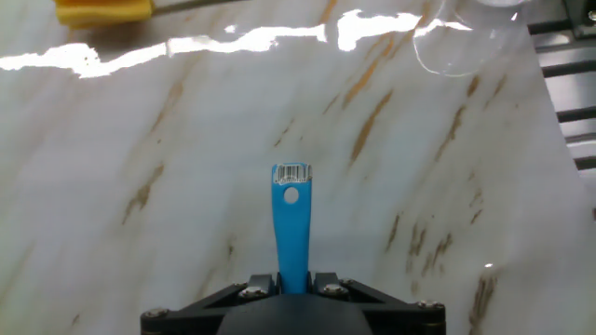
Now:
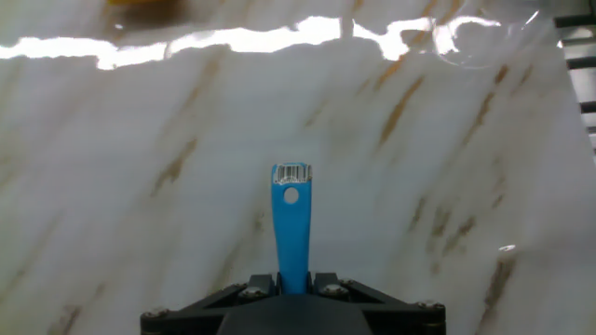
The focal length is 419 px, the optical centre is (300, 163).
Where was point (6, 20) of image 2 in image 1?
out of view
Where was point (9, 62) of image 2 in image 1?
out of view
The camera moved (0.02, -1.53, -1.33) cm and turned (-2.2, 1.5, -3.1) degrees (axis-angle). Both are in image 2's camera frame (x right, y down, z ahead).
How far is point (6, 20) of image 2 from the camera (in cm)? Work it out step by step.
Same point in image 1: out of view, so can't triangulate
Depth by eye ≈ 36.9 cm
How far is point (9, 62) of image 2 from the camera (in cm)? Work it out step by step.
Same point in image 1: out of view, so can't triangulate
Depth by eye ≈ 36.0 cm
